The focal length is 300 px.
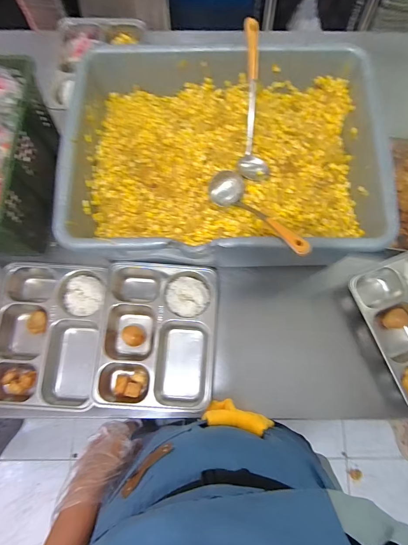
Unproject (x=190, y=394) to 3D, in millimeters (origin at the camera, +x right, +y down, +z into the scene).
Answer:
(-26, 248, 582)

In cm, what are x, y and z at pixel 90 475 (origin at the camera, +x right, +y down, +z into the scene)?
(-16.9, 30.6, 42.7)

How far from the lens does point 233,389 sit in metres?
0.700

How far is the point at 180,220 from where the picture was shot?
0.610 metres

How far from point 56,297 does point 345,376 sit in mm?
632

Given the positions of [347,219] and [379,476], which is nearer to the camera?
[347,219]

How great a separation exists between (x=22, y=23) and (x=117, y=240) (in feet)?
6.932

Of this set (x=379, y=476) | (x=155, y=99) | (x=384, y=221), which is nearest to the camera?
(x=384, y=221)

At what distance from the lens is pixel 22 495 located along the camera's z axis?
1.266m

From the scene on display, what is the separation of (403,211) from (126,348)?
643mm

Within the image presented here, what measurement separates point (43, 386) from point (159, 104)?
2.105ft

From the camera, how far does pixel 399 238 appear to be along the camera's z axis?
635mm

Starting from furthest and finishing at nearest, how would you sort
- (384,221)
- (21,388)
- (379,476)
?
(379,476)
(21,388)
(384,221)

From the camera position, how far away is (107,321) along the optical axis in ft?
1.941

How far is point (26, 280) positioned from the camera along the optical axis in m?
0.660

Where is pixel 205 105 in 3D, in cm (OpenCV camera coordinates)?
(0.6, -35.9, 72.4)

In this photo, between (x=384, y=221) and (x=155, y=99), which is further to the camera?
(x=155, y=99)

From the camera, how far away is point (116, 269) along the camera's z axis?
62.5 centimetres

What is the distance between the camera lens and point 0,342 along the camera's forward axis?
1.989ft

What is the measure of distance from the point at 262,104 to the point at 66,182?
44.8cm

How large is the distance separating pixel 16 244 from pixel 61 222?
17.5cm

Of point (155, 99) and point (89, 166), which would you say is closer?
point (89, 166)

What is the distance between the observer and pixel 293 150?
701 millimetres
